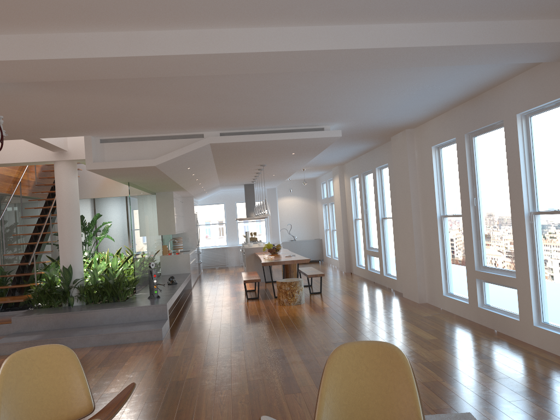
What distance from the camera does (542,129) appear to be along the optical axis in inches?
185

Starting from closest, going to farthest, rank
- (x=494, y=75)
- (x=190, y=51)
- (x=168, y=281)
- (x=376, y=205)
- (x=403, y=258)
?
(x=190, y=51) < (x=494, y=75) < (x=403, y=258) < (x=168, y=281) < (x=376, y=205)

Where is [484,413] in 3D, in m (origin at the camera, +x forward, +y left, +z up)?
(3.37, -1.42, -1.41)

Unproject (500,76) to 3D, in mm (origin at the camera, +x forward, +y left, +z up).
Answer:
(4811, -2189, 1326)

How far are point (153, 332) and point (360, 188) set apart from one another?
6069 millimetres

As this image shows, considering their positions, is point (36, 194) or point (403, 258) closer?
point (403, 258)

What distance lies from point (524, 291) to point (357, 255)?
6.67 metres

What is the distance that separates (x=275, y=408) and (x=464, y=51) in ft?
10.1

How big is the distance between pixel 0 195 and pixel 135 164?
4.00m

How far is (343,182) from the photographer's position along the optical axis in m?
12.2

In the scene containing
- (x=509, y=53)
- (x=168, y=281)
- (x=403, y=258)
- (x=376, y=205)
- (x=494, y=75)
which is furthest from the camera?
(x=376, y=205)

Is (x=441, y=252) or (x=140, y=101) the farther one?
(x=441, y=252)

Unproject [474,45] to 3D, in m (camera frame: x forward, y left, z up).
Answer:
(3.60, -1.45, 1.22)

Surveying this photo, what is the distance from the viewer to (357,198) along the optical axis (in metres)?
11.5

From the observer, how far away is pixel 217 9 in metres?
3.07

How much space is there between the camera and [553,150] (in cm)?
455

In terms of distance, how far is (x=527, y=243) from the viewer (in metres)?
4.86

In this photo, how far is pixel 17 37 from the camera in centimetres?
324

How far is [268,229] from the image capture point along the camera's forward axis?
16482mm

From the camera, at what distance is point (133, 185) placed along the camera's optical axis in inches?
339

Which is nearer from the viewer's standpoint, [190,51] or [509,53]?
[190,51]

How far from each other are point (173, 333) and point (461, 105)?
4777 mm

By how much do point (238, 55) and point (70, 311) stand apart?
16.2 feet
